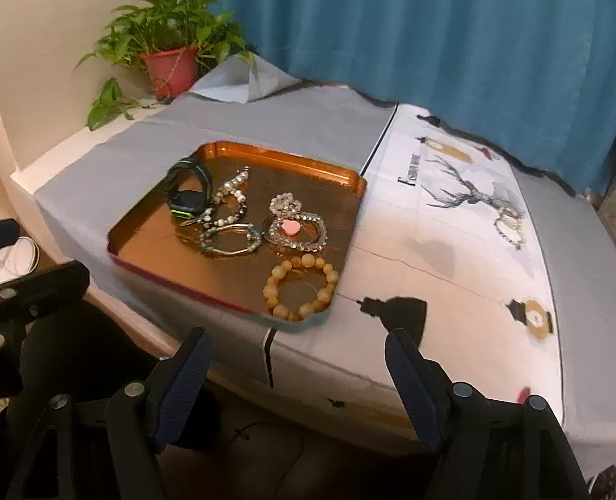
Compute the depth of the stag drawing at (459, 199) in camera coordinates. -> 39.9 centimetres or so.
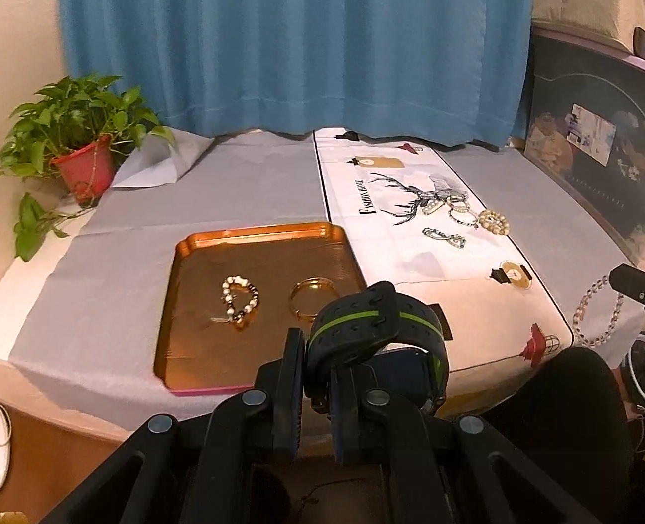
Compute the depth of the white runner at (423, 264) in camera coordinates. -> 42.5 centimetres or so.
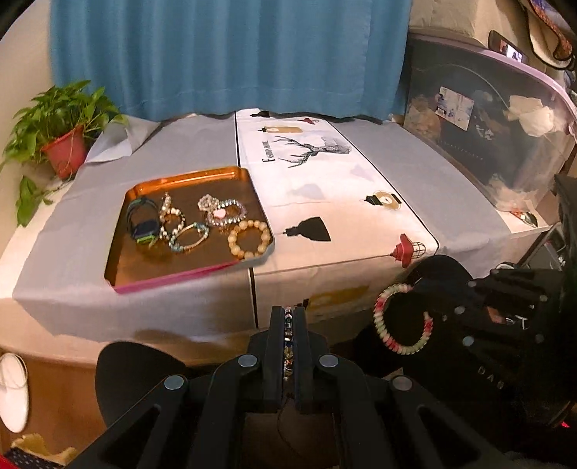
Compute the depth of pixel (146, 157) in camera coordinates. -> 54.3 centimetres or so.
